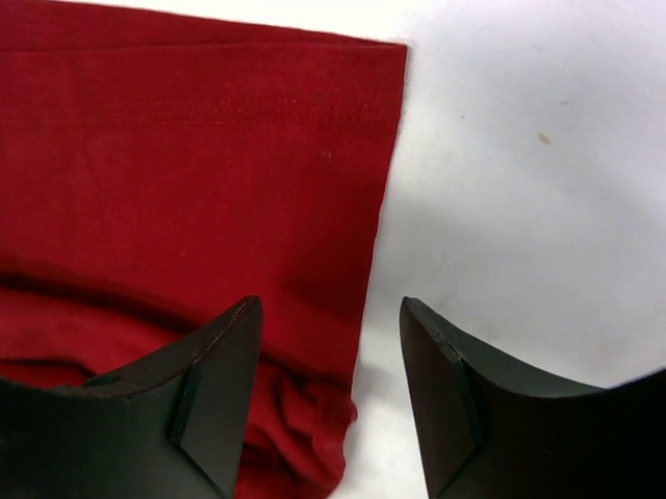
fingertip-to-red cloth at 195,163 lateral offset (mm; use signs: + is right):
-48
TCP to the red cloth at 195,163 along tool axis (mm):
36
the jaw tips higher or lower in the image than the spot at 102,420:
higher
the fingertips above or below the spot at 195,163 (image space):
below
